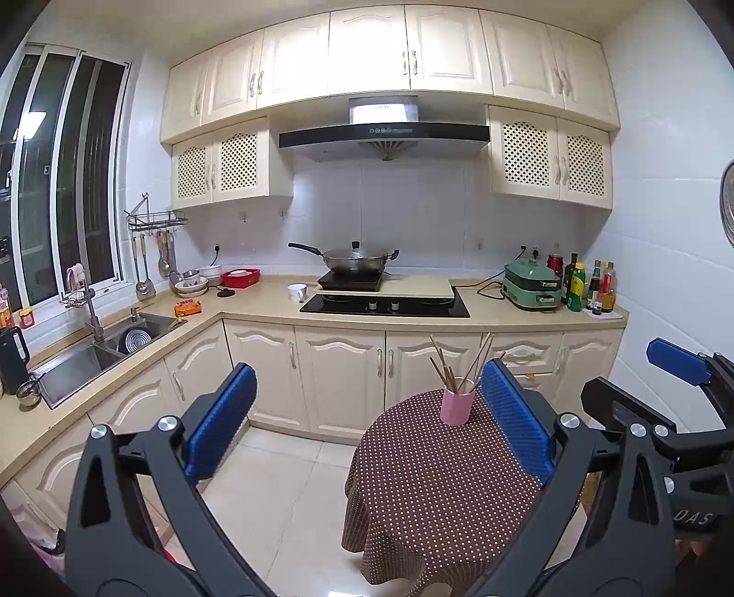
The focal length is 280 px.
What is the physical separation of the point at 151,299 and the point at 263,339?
2.577 ft

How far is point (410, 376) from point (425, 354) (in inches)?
5.03

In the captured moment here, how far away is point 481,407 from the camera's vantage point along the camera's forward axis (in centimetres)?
70.8

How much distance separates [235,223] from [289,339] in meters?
0.987

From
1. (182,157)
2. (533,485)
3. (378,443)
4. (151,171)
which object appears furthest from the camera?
(182,157)

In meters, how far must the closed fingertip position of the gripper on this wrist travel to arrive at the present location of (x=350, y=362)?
1.122

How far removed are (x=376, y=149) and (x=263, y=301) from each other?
0.937 metres

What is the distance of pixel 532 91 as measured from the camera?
896 millimetres

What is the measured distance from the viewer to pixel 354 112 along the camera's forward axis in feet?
3.628

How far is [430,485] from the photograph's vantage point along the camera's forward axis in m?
0.470

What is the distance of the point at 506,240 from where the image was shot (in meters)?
1.503

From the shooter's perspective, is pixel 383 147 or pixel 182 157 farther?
pixel 182 157

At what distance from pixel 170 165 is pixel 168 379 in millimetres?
1328

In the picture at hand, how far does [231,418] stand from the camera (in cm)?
9.1

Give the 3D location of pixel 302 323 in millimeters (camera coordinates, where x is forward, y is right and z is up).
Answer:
(1181, -286, -171)

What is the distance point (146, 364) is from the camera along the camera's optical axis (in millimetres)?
745

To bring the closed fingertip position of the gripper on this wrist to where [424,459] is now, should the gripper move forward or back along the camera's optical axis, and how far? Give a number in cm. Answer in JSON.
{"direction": "forward", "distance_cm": 41.6}

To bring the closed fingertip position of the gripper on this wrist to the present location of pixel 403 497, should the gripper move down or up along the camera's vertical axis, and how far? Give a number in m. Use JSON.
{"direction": "down", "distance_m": 0.390}

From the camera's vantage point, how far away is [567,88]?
2.773 ft

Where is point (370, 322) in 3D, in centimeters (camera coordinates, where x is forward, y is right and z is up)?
(113.8, 0.5, -15.4)

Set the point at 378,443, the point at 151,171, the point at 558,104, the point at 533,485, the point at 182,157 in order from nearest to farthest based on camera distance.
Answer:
the point at 533,485 → the point at 378,443 → the point at 558,104 → the point at 151,171 → the point at 182,157

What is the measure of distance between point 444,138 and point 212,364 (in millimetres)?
1413

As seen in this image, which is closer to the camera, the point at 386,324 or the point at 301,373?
the point at 386,324

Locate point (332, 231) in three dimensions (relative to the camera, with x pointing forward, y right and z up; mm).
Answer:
(1648, -217, 311)

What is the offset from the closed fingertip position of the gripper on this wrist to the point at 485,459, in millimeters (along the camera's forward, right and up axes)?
(387, 265, -366)

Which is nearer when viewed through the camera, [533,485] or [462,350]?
[533,485]

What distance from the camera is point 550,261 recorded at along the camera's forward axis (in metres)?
1.341
